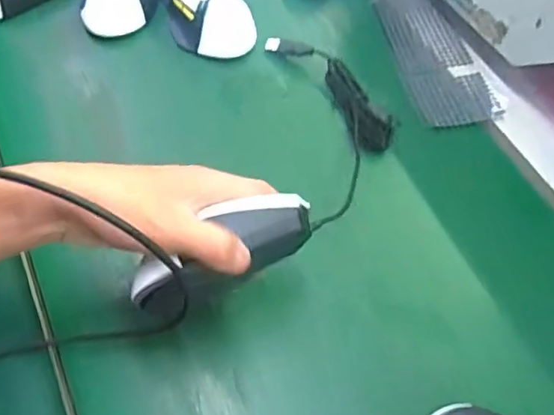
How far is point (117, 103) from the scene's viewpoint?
57.9 cm

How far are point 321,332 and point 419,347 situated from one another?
72mm

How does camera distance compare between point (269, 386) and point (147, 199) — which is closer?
point (147, 199)

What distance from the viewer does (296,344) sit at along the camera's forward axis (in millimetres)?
444

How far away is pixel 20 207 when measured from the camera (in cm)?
31.5

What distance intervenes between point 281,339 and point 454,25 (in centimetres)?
36.9

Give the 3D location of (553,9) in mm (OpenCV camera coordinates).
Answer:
(220, -159, 491)

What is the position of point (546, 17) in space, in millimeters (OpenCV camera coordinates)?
(217, -155, 498)

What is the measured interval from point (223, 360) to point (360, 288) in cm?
11.9

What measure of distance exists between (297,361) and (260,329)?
0.120ft

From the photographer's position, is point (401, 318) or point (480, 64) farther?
point (480, 64)

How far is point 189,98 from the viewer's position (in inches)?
22.29

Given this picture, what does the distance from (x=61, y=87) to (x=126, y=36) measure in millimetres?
87

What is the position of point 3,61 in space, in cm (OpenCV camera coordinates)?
(-28.4, -15.2, 57.5)

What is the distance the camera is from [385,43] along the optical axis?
0.605 m

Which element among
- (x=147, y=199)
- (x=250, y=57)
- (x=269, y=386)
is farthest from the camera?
(x=250, y=57)

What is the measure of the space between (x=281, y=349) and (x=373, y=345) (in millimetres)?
68

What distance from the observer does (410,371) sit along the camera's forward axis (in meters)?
0.434

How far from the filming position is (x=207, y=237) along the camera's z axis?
31.6 centimetres

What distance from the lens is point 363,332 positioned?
44.4 centimetres

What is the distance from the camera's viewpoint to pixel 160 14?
1.882ft

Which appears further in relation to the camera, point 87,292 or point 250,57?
point 250,57

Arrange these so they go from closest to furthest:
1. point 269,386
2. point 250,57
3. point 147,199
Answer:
point 147,199, point 269,386, point 250,57
